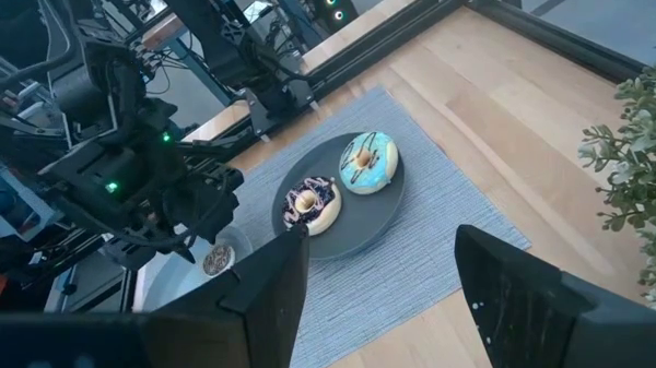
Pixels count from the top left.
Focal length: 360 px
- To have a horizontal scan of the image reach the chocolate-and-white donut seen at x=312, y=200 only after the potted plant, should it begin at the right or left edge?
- Right
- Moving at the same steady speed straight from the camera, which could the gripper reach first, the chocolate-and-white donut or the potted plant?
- The potted plant
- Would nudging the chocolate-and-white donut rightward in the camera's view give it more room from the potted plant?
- No
